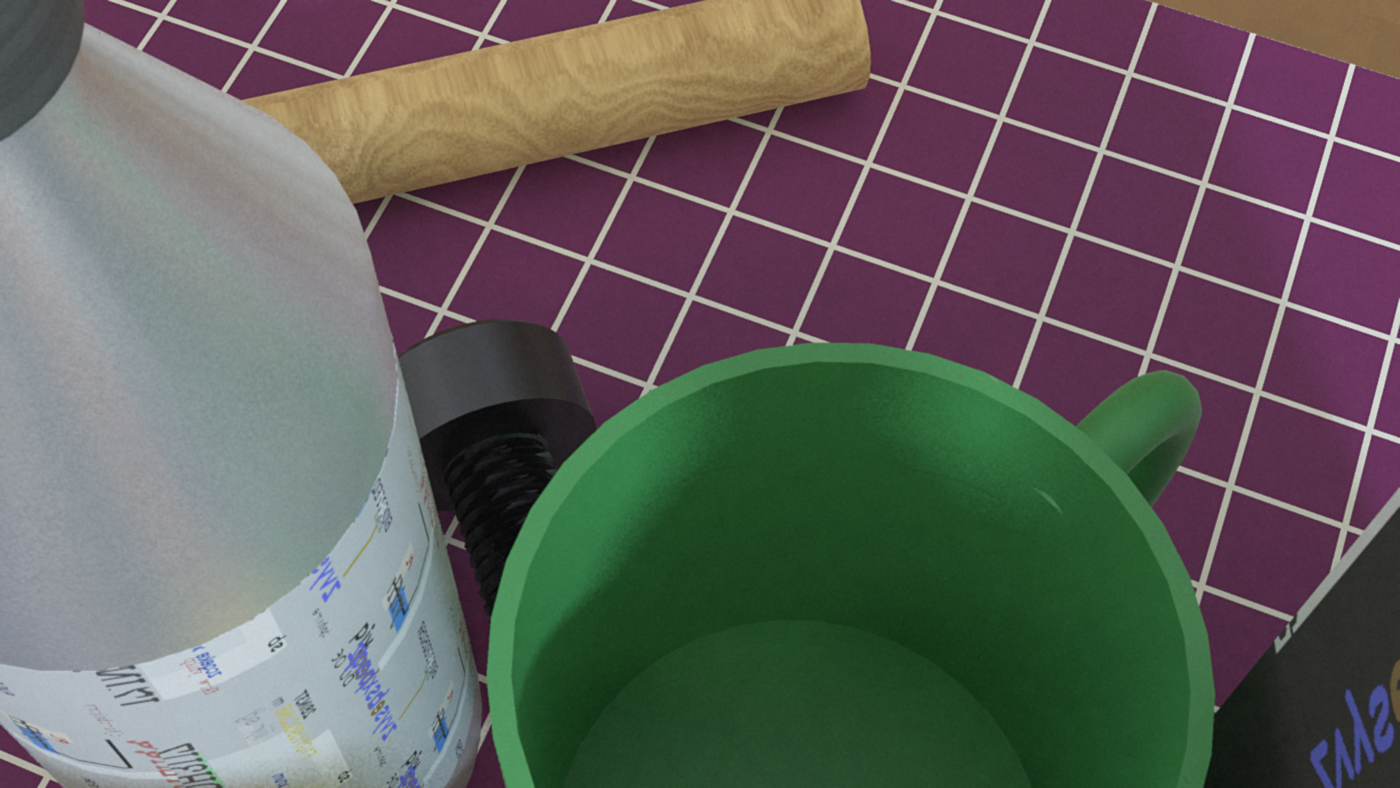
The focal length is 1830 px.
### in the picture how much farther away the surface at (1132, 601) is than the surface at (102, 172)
7.8 cm.

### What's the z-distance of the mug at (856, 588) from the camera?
31.4 cm.

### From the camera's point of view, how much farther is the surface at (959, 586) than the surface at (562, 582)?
4.1 cm.

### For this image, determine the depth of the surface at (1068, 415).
35.5 cm.

